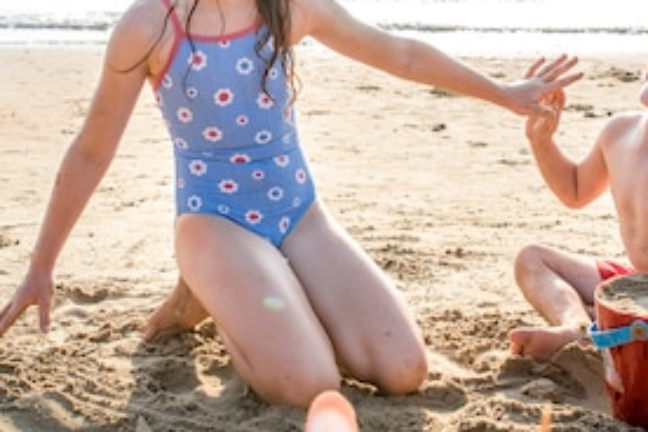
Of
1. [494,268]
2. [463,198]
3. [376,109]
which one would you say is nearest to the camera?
[494,268]

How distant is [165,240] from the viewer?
4722 millimetres

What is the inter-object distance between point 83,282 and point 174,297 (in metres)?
0.75

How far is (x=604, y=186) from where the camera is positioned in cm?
376

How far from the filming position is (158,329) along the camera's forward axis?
359cm

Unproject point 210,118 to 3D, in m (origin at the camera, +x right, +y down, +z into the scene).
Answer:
(-0.37, -0.32, 3.46)

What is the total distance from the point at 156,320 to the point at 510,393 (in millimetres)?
1201

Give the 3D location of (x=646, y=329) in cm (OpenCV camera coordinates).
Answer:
(83, 29, 276)

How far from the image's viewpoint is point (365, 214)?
5072 mm

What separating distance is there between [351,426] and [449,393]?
64.5 inches

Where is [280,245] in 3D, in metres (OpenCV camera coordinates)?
(-0.14, 0.10, 3.54)

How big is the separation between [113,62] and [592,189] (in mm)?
1732

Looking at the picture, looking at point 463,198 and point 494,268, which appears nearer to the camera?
point 494,268

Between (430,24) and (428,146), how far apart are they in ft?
23.3

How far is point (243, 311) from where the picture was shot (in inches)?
126

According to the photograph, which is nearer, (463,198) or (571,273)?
(571,273)

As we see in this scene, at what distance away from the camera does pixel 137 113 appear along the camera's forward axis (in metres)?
7.68

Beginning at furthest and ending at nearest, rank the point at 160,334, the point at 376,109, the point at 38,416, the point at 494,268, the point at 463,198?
the point at 376,109 → the point at 463,198 → the point at 494,268 → the point at 160,334 → the point at 38,416

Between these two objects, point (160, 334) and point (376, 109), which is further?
point (376, 109)

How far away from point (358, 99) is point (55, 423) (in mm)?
5368

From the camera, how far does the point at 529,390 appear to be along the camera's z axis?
319cm

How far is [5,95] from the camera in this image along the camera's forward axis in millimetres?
8218

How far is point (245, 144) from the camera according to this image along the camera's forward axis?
11.5 ft
